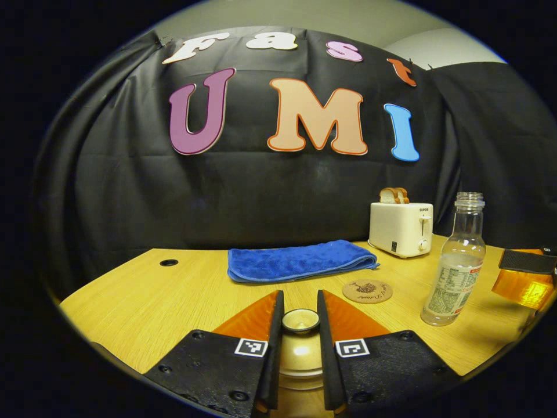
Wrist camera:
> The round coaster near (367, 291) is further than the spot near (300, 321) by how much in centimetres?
17 centimetres
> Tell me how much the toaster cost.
I can't tell what the toaster cost from a photo.
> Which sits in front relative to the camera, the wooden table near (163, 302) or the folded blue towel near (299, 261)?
the wooden table
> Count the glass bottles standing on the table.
There is one glass bottle on the table.
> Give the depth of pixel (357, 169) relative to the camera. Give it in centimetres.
56 centimetres
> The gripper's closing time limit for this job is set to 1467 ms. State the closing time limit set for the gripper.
1467 ms
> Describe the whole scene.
A two-fingered gripper reaches over a light wooden table that holds a folded blue cloth, a round coaster, a white toaster with bread in it and a clear glass bottle. Behind the table hangs a black cloth with colourful letters on it.
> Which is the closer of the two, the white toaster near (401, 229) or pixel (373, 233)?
the white toaster near (401, 229)
